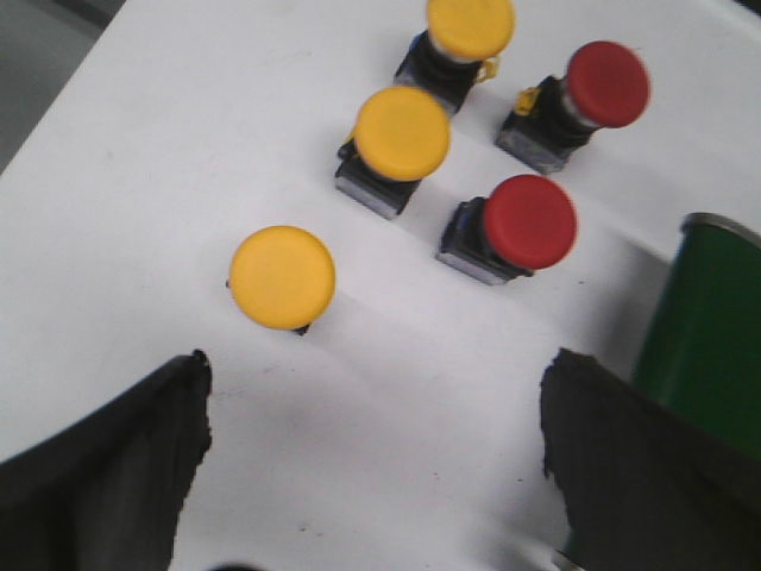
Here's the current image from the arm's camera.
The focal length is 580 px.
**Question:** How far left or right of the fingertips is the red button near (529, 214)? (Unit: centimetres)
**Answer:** For the red button near (529, 214): 6.1 centimetres to the right.

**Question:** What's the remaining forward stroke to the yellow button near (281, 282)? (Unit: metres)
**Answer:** Looks like 0.097 metres.

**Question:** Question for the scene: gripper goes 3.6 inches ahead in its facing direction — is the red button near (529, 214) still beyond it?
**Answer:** Yes

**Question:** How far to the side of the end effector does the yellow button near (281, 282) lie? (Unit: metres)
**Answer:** Something like 0.034 metres to the left.

